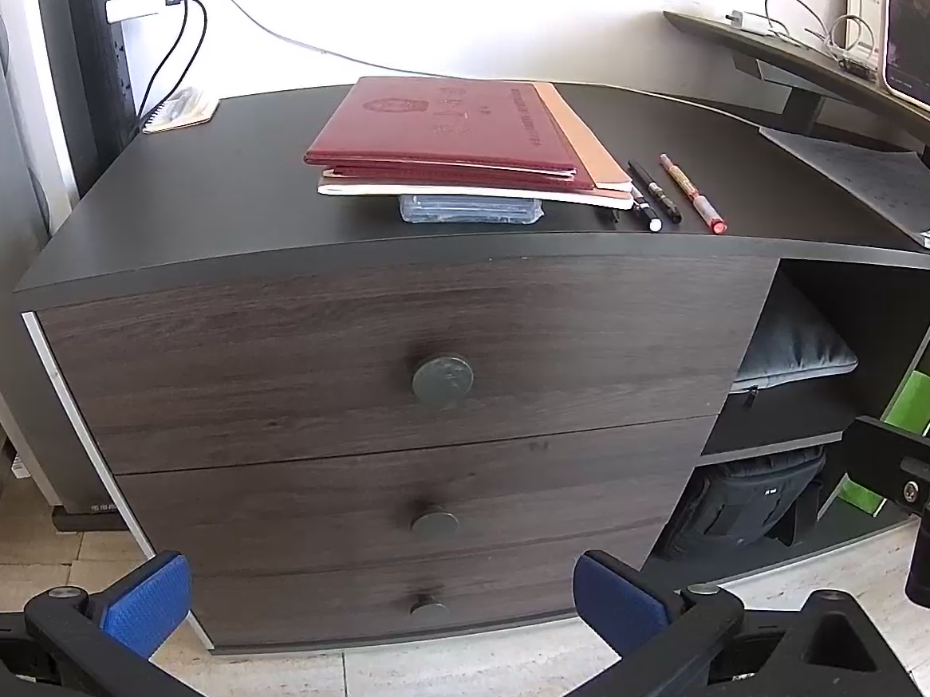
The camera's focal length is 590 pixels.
Tell me how wide the round knob at (442, 380) is. (in inches) Round it.
Answer: 2 inches
Which is more close to camera, the top drawer or the black bag at (730, 506)?
A: the black bag
B: the top drawer
Answer: B
